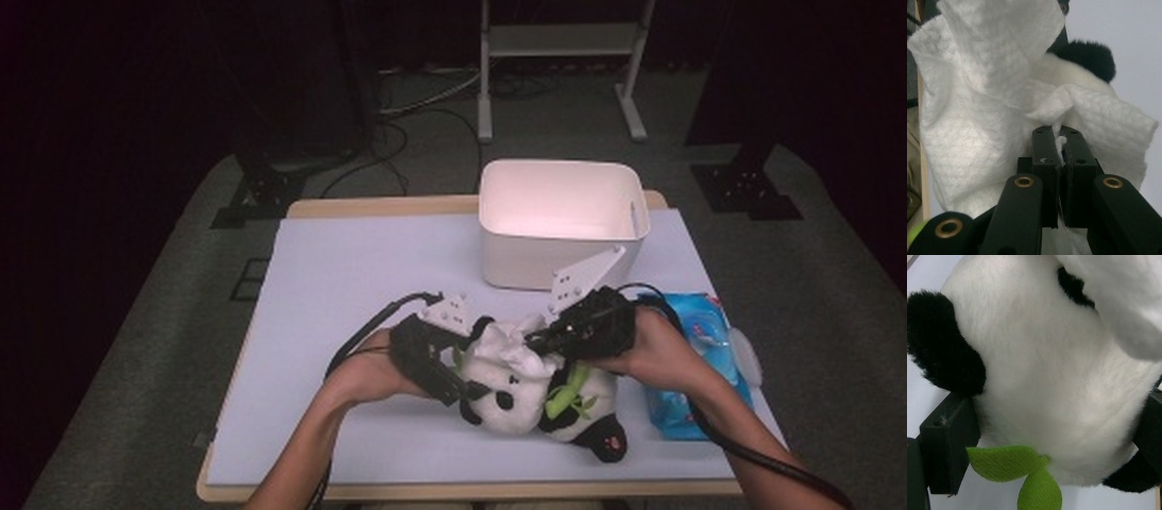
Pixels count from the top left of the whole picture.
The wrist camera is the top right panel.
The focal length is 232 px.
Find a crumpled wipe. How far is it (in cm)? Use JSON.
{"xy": [982, 122], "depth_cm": 10.1}
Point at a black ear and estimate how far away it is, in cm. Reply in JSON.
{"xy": [1088, 58], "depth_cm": 31.8}
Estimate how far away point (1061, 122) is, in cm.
11.7
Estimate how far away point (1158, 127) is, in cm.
27.7
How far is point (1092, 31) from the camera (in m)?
0.341
